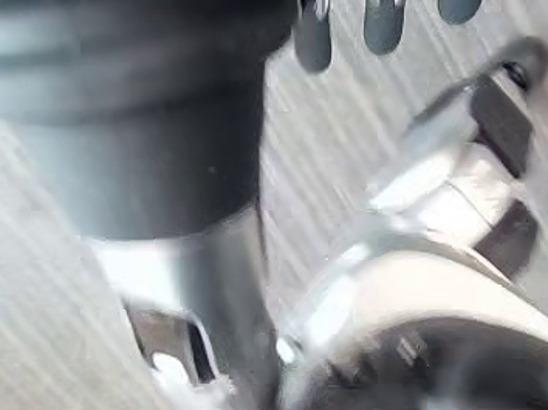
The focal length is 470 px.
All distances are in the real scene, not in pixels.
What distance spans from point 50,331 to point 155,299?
0.843 metres

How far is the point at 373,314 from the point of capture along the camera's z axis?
169 mm

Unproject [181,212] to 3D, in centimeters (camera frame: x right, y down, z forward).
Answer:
(-1.2, 0.1, 6.3)

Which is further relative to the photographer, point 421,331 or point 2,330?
point 2,330

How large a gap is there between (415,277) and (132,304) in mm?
144

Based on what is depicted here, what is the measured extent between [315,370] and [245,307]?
86 millimetres

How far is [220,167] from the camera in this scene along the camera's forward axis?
6.3 centimetres

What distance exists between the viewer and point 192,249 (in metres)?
0.065

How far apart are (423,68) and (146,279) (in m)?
0.591

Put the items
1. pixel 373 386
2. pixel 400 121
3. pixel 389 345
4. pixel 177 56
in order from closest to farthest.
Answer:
pixel 177 56, pixel 373 386, pixel 389 345, pixel 400 121

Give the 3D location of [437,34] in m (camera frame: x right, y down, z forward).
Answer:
(0.200, -0.206, 0.582)

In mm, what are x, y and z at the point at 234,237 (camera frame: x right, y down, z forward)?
(-5, 5, 68)

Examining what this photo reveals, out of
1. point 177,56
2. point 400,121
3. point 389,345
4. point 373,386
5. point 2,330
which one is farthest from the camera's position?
point 2,330

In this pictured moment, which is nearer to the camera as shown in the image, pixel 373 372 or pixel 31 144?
pixel 31 144

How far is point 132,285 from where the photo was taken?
0.223 feet

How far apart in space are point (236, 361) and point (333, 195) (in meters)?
0.579

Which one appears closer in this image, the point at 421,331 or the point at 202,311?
the point at 202,311

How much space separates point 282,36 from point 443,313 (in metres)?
0.129

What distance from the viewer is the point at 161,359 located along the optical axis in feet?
0.238

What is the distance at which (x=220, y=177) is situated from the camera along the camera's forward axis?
0.063m

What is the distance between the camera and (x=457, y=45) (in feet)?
1.897

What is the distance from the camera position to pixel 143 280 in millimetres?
67

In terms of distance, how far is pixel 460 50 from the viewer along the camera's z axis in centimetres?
57.8
